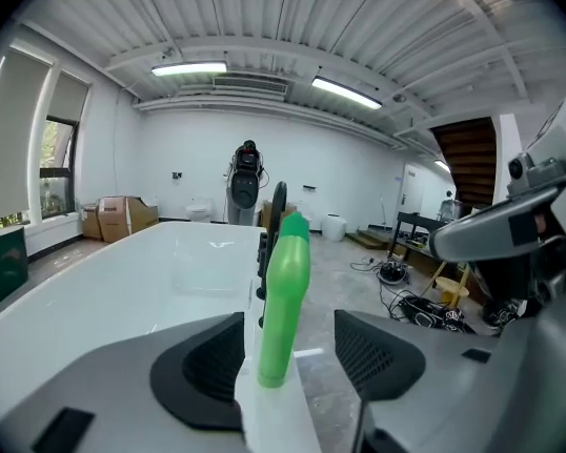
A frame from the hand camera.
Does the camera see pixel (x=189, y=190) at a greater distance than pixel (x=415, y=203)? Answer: no
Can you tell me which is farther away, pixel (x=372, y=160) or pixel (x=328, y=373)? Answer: pixel (x=372, y=160)
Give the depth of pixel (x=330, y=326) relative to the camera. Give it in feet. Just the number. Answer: 3.0
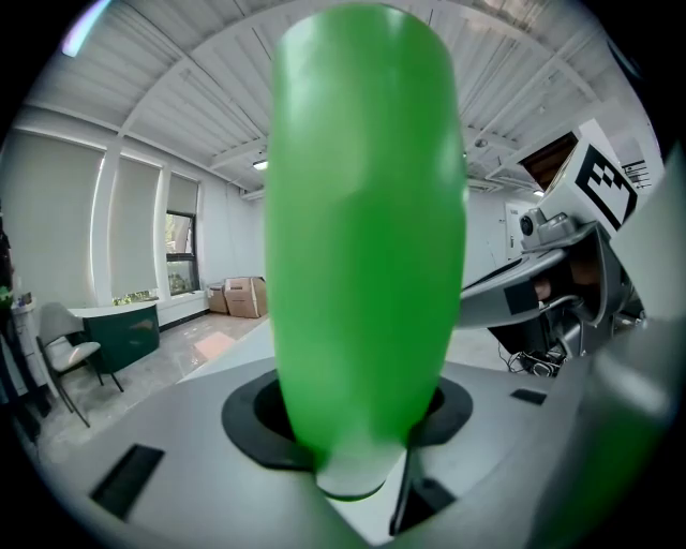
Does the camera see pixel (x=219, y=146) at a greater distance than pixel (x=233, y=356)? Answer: yes
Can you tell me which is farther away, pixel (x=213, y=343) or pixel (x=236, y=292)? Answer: pixel (x=236, y=292)
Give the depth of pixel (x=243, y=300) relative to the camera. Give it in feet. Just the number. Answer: 7.4
